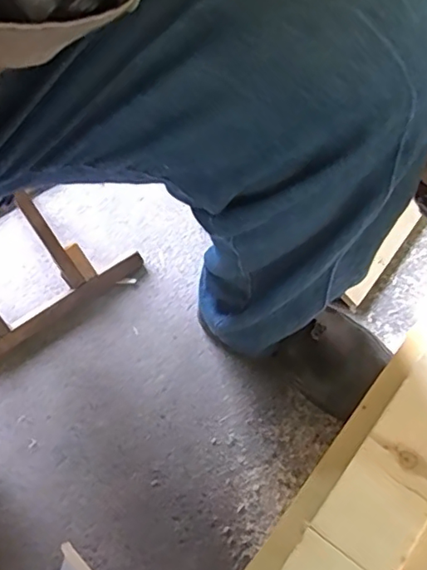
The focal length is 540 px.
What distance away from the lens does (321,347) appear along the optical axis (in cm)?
58.2

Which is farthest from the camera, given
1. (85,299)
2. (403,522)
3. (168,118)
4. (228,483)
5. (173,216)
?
(173,216)

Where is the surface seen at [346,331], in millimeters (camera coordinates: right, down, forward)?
(151, 52, 612)

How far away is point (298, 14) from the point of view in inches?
8.56

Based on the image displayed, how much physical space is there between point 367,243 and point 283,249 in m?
0.069

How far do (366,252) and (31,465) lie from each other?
437mm

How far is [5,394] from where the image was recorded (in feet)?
2.160

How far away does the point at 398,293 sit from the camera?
695 mm

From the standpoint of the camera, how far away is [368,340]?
2.008 feet

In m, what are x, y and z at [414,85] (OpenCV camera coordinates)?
(0.090, -0.089, 0.242)

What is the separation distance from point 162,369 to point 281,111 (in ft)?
1.508

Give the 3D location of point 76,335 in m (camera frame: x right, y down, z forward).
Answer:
(-0.172, 0.064, 0.688)

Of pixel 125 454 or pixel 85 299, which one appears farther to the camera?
pixel 85 299

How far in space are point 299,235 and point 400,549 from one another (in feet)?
0.848

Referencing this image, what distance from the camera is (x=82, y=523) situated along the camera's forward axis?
22.84 inches

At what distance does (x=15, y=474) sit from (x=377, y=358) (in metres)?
0.421

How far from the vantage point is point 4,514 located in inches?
23.06

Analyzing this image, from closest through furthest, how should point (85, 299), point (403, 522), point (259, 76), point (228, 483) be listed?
1. point (259, 76)
2. point (403, 522)
3. point (228, 483)
4. point (85, 299)

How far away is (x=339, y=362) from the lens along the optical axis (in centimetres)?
58.5

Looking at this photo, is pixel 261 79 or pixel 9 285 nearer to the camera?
pixel 261 79

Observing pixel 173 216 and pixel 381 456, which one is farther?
pixel 173 216

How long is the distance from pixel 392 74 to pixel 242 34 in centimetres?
6.6

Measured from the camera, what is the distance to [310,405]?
2.054ft
